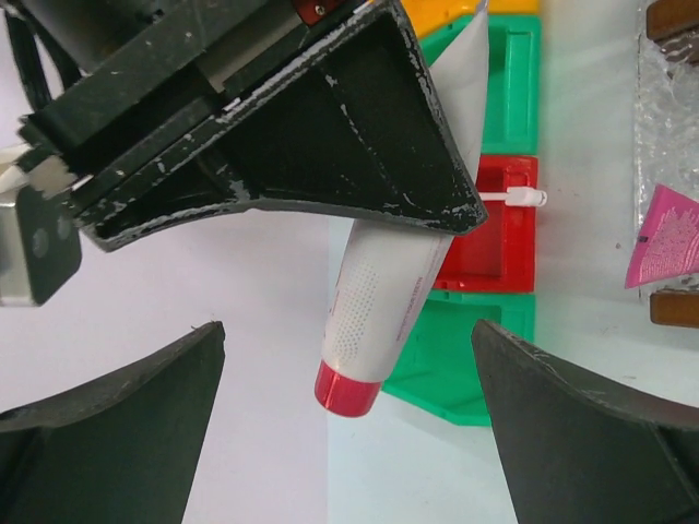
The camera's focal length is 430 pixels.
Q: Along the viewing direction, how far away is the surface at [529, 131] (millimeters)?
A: 368 mm
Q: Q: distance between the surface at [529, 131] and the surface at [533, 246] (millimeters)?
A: 100 mm
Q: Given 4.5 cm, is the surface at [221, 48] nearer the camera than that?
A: No
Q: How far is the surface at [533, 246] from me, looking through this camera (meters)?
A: 0.377 m
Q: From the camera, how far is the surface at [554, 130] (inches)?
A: 15.2 in
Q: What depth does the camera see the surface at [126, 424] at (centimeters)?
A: 8.5 cm
